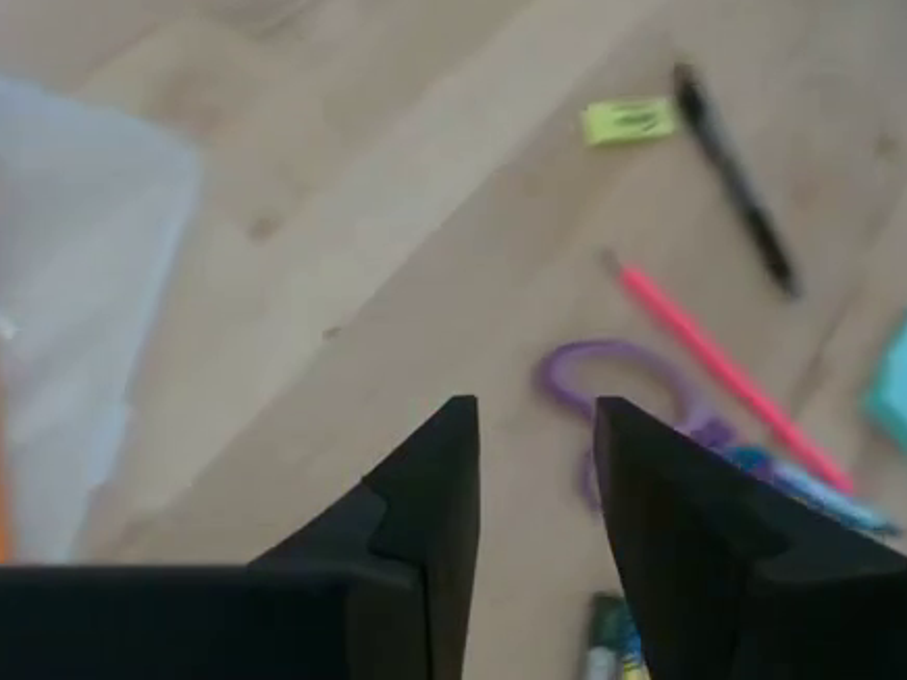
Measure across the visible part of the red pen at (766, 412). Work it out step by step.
True size: about 16.4 cm
Edges: (620, 267), (850, 496)
Size in the image = sqrt((850 - 620)^2 + (496 - 267)^2) = 325 px
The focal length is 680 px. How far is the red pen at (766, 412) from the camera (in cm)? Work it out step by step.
Depth = focal length * true size / size in the image = 680 * 16.4 / 325 = 34.3 cm
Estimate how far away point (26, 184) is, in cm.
24.6
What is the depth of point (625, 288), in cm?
32.3
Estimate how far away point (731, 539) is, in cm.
6.2
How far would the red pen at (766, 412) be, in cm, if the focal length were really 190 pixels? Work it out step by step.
Depth = focal length * true size / size in the image = 190 * 16.4 / 325 = 9.6 cm
